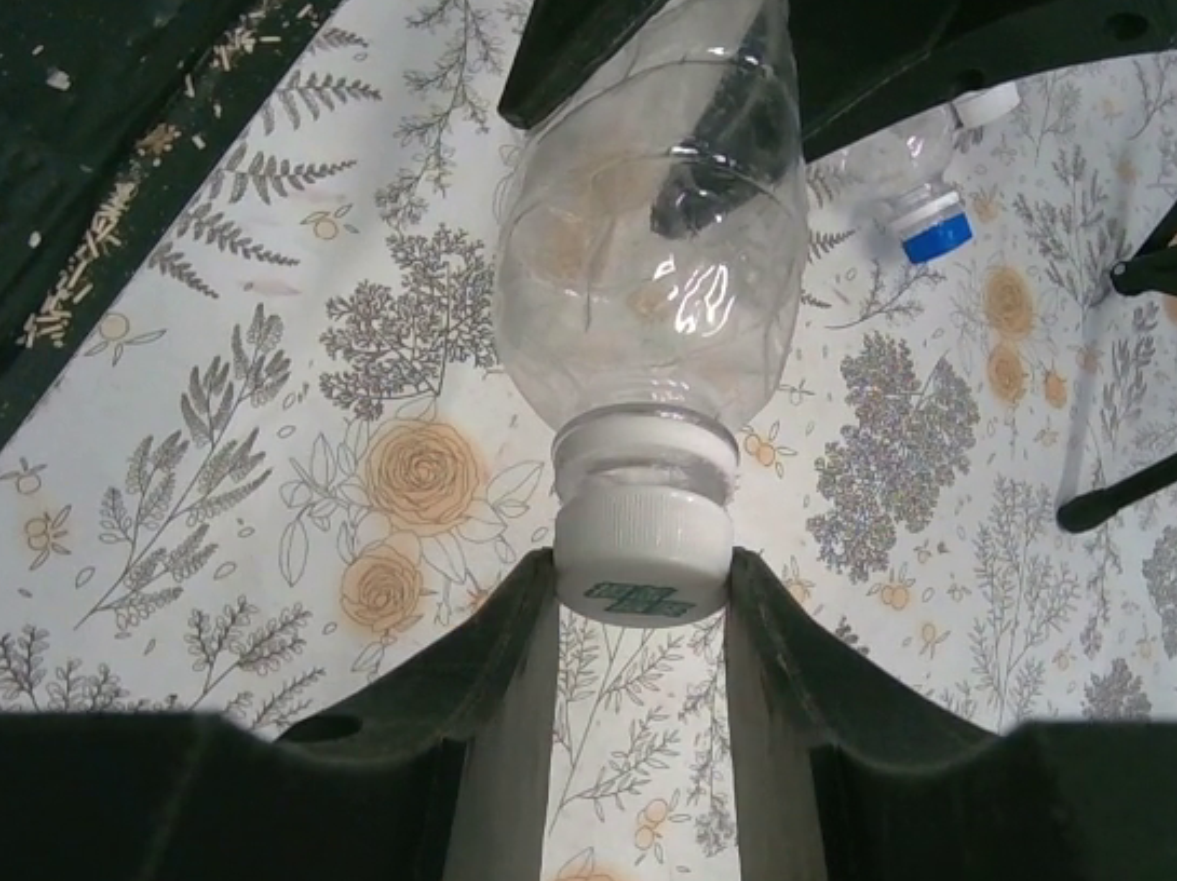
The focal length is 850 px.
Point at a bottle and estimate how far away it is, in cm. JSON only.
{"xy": [655, 234], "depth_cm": 14.2}
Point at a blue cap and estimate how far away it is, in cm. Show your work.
Pixel: (951, 234)
Opposite edges: (907, 255), (968, 224)
Span in the image = sqrt((968 - 907)**2 + (255 - 224)**2) = 68 px
Actual span ~ 2.9 cm
Depth = focal length * actual span / span in the image = 850 * 2.9 / 68 = 36.2 cm
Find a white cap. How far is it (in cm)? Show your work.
Pixel: (981, 115)
Opposite edges: (959, 115), (1018, 95)
Span in the image = sqrt((1018 - 959)**2 + (115 - 95)**2) = 62 px
Actual span ~ 3.0 cm
Depth = focal length * actual span / span in the image = 850 * 3.0 / 62 = 41.1 cm
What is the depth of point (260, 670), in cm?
26.3
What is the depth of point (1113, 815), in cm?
3.3
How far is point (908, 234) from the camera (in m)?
0.382
